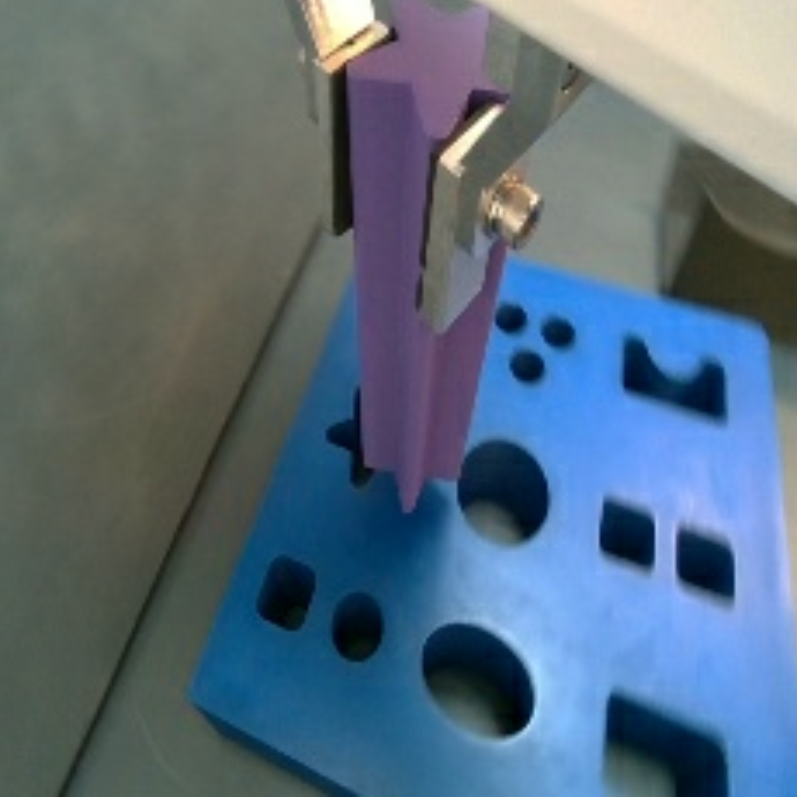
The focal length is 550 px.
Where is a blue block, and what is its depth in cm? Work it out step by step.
Location: (625, 448)
Edges: (254, 530), (781, 530)
Size in pixels = 781 - 254 = 527 px
True size ≈ 23.6 cm
Distance = focal length * true size / size in pixels = 550 * 23.6 / 527 = 24.6 cm
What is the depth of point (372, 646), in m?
0.27
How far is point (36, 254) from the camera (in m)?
0.27
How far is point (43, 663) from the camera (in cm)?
24.4
